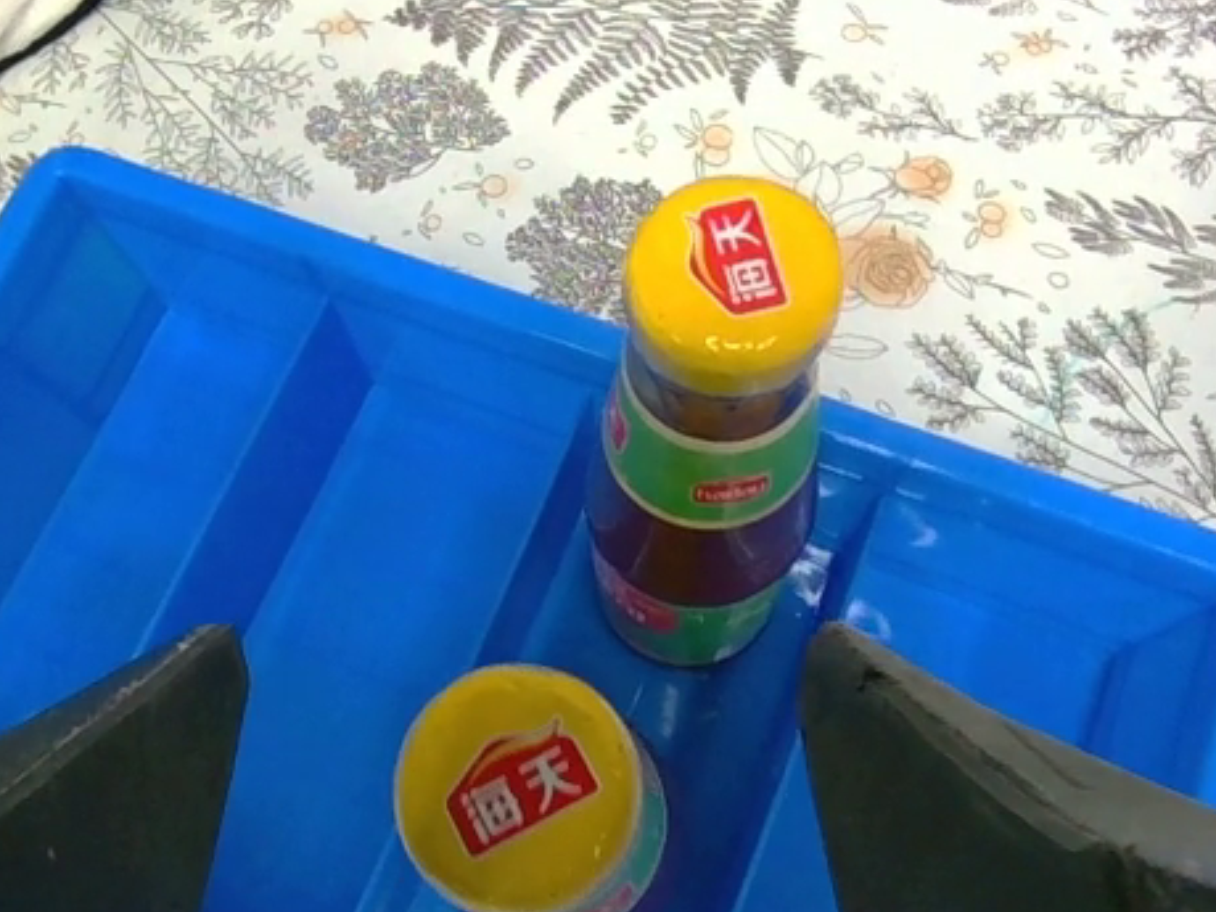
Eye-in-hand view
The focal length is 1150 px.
camera-nearest of the bottle at column 701, row 490 and the yellow cap at column 730, row 257 - The yellow cap.
depth to the tray at column 194, row 350 - 15 in.
